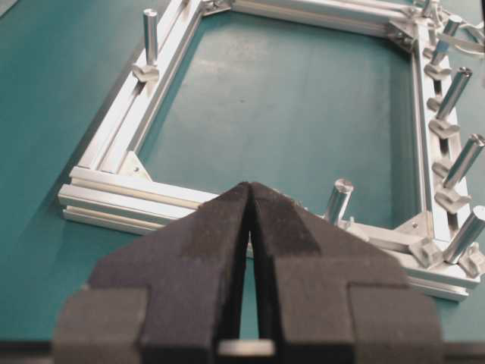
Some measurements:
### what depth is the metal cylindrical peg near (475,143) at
Depth: 34.2 centimetres.

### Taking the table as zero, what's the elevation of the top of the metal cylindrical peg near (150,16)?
It reaches 8.4 centimetres.

